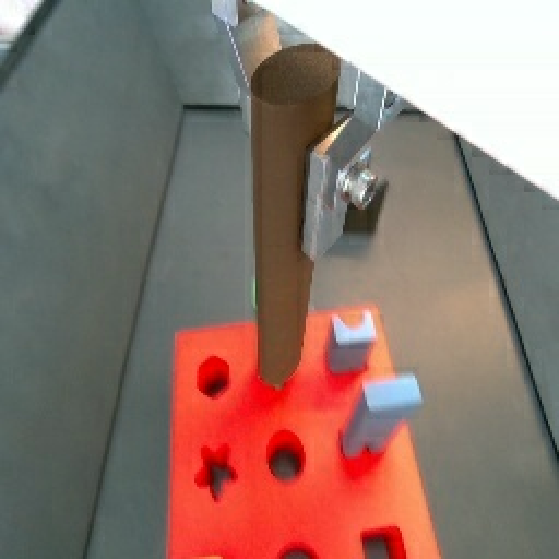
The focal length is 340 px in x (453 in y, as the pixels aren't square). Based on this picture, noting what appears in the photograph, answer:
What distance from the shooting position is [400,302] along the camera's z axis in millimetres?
457

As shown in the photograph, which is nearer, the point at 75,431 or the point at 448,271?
the point at 75,431

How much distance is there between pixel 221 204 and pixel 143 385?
0.24 metres

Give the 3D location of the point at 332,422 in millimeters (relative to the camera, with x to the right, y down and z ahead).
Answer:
(59, 104, 337)

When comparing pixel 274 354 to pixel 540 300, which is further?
pixel 540 300

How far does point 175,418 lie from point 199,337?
7.0cm

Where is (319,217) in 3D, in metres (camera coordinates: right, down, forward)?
(0.018, -0.018, 0.129)

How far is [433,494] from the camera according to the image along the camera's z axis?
0.35 metres

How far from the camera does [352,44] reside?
0.264 feet

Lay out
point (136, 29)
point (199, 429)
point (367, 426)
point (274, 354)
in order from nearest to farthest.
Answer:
point (274, 354) → point (367, 426) → point (199, 429) → point (136, 29)

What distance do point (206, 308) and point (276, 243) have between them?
0.31 metres

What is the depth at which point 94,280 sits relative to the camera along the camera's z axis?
0.41 metres

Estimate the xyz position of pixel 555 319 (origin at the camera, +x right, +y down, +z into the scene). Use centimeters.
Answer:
(34.1, 3.4, 40.8)

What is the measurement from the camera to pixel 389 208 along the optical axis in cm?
53.1

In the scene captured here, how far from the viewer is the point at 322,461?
0.32 m

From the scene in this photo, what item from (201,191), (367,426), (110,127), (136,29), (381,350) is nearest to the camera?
(367,426)

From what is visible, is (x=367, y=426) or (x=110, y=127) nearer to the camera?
(x=367, y=426)

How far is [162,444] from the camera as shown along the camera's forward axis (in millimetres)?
376

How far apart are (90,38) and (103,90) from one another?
0.217 ft

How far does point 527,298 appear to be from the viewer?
0.44 meters

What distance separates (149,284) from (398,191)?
1.298ft

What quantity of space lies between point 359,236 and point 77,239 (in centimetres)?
37.5

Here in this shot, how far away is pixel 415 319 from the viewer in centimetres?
44.5
